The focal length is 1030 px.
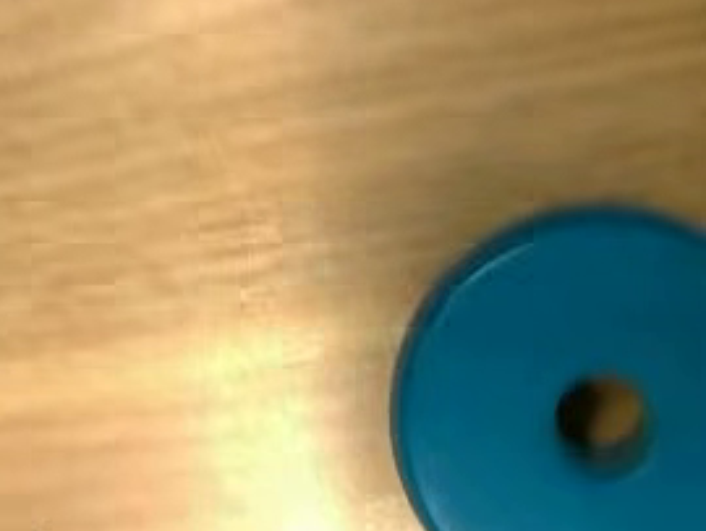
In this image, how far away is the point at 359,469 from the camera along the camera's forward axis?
18.1 centimetres

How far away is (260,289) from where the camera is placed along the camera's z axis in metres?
0.183

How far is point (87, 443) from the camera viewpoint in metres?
0.191

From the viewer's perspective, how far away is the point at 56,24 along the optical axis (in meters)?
0.186

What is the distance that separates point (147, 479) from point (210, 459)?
1.2 cm

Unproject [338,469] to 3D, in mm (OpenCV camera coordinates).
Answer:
(-2, 35, 182)

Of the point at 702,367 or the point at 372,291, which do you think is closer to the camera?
the point at 702,367

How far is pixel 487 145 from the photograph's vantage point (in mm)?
173

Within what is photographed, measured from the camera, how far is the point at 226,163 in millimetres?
182

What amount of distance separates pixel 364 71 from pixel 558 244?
4.7cm

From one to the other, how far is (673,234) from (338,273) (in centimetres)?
5.9

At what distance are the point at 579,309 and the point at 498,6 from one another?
0.179 ft

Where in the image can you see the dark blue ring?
[605,508]

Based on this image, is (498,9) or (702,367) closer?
(702,367)

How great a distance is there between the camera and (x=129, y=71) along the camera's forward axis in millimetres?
184

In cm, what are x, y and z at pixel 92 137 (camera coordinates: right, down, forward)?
(-4.4, -2.2, 18.6)

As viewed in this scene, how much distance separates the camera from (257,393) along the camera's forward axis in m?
0.184
